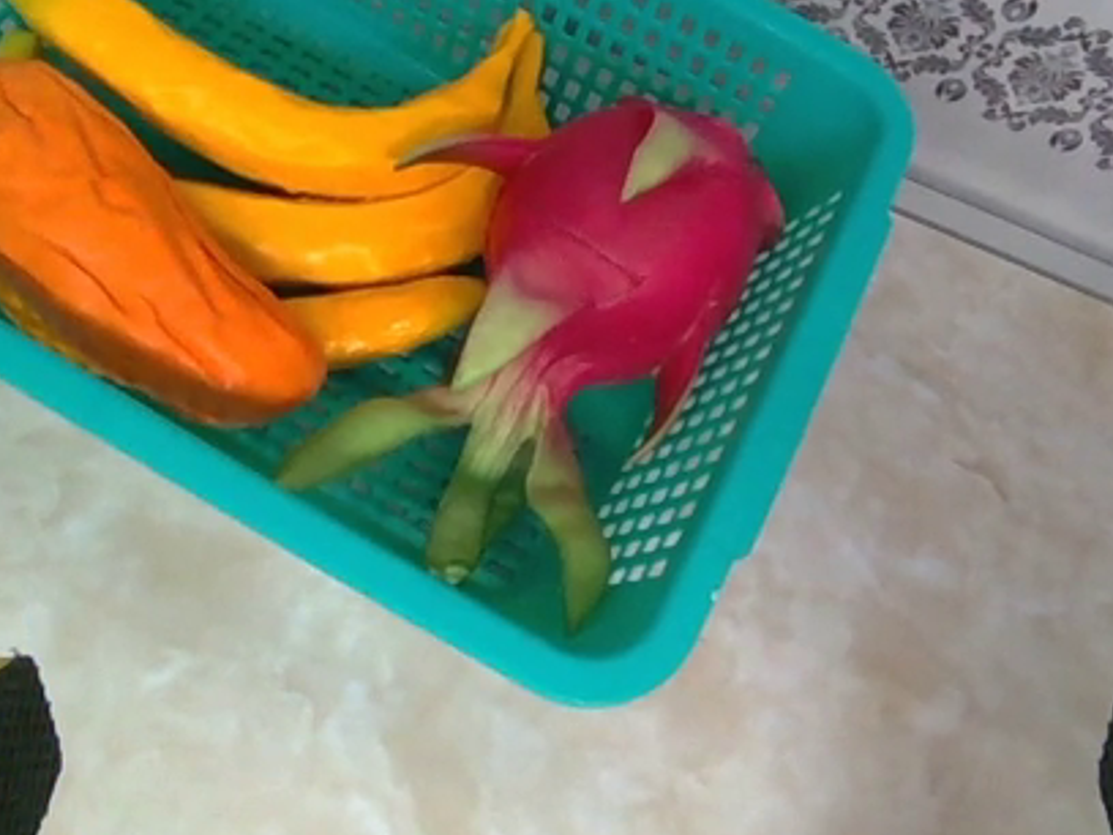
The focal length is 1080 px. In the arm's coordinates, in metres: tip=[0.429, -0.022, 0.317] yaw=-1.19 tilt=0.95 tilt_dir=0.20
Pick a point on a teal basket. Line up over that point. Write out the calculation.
Teal basket: at (863, 145)
Going straight down, the gripper lands at: (344, 832)
Offset right in the picture ≈ 0.159 m
Offset up in the picture ≈ 0.234 m
Picture right, in the arm's axes = (cos(yaw), sin(yaw)) = (cos(-1.19), sin(-1.19)) = (0.372, -0.928)
Picture up, in the arm's axes = (-sin(yaw), cos(yaw)) = (0.928, 0.372)
Move = offset right × picture right + offset up × picture up = 0.159 × (0.372, -0.928) + 0.234 × (0.928, 0.372) = (0.276, -0.061) m
New position = tip + move = (0.429, -0.022) + (0.276, -0.061) = (0.705, -0.083) m
Distance to move = √(0.276² + (-0.061)²) = 0.283 m
Lined up before the move (within 0.02 m)? 0.283 ≥ 0.02, so no
